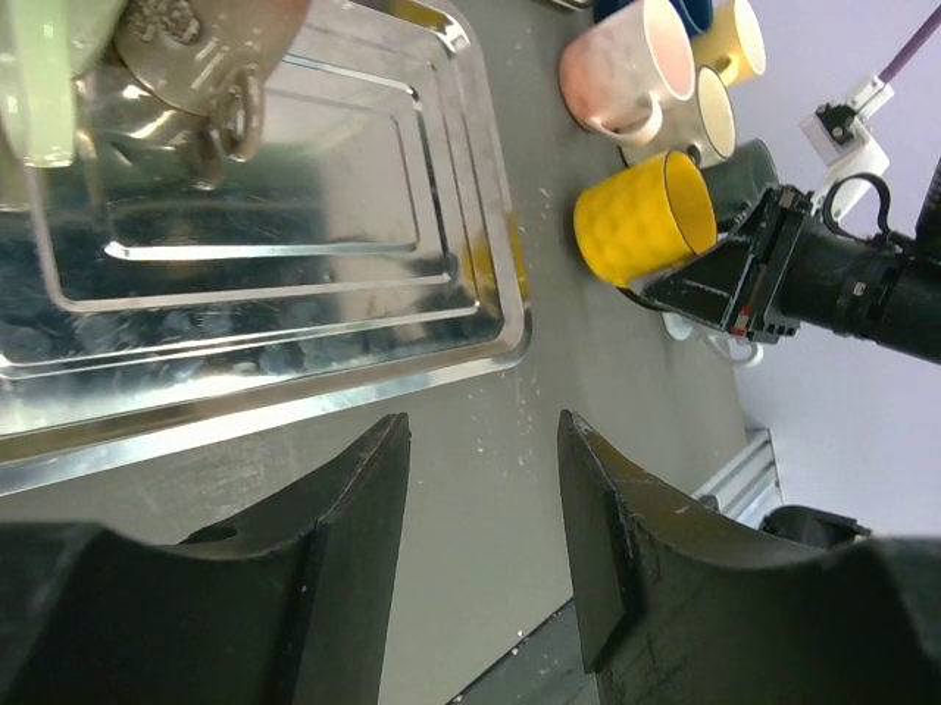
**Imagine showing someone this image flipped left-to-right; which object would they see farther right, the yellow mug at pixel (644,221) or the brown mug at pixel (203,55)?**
The brown mug.

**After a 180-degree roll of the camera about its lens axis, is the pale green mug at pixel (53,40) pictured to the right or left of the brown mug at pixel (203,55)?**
Right.

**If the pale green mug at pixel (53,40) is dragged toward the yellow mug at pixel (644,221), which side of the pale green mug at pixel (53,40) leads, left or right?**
Right.

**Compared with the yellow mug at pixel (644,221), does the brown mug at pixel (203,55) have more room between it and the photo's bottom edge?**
Yes.

